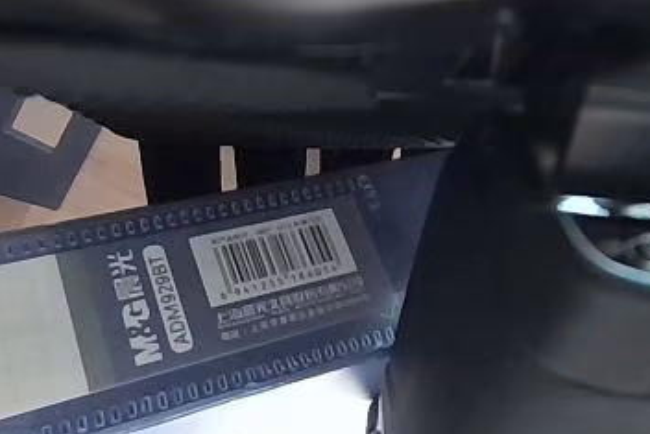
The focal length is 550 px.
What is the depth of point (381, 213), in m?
0.091
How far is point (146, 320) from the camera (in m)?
0.080
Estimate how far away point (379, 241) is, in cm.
8.9
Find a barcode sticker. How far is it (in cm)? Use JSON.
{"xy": [268, 257], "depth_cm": 8.6}
